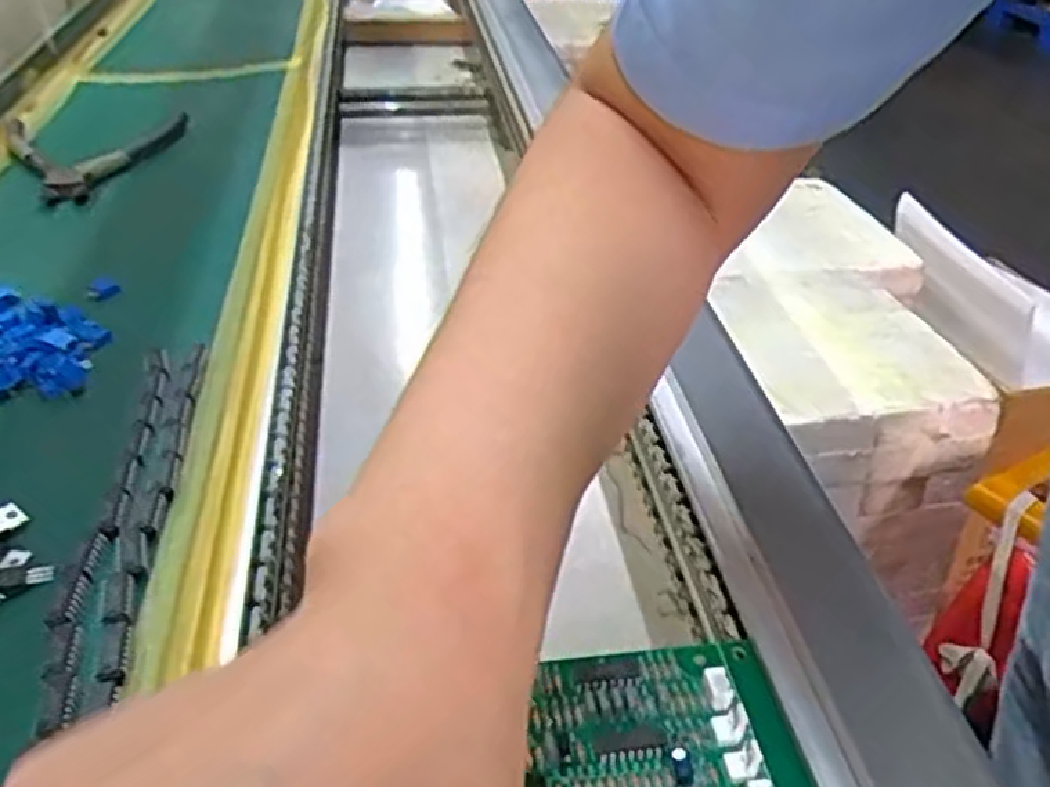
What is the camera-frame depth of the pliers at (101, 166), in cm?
60.5
